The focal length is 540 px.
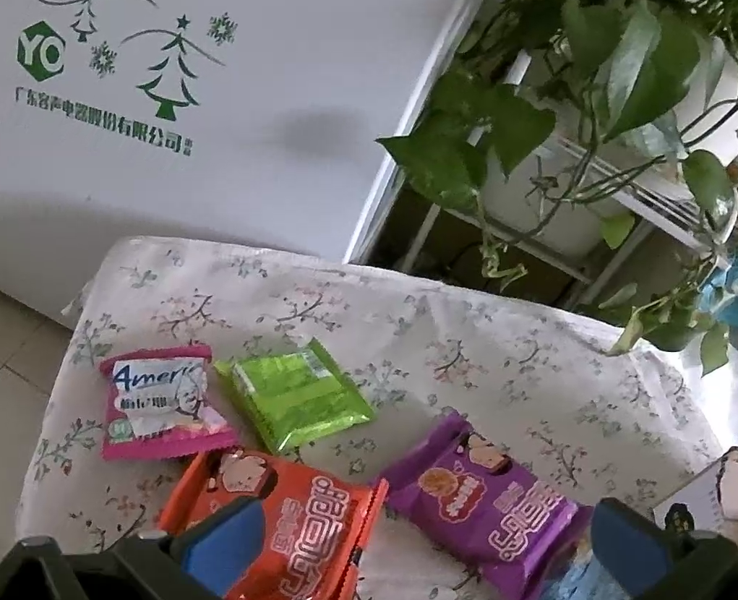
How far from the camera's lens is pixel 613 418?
41.4 centimetres

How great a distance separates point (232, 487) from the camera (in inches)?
9.32

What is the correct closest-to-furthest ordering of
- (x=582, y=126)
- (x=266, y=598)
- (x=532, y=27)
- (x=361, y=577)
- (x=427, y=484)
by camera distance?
(x=266, y=598), (x=361, y=577), (x=427, y=484), (x=582, y=126), (x=532, y=27)

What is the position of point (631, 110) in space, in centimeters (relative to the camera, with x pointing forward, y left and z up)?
(27.2, -14.7, 11.5)

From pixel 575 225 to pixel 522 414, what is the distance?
0.369 m

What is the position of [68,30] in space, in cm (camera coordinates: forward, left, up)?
(36.2, 25.7, 23.5)

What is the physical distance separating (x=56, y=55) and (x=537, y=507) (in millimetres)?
511

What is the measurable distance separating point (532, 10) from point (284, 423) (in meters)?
0.389

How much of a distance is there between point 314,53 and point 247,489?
0.904 ft

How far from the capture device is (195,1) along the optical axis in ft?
1.087

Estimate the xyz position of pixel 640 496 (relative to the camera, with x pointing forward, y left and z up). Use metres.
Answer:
(0.352, -0.205, -0.146)

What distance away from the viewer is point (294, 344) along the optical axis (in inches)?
14.34

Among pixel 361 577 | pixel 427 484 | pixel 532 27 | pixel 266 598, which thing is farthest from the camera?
pixel 532 27

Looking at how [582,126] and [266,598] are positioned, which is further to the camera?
[582,126]

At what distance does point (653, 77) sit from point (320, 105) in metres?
0.219

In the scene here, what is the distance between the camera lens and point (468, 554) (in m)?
0.260

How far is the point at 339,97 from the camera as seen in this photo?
355 mm

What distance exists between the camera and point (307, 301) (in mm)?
402

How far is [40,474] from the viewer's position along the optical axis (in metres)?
0.234

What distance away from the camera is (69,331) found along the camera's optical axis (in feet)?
2.048

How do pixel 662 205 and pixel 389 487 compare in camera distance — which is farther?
pixel 662 205

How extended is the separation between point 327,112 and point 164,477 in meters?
0.258
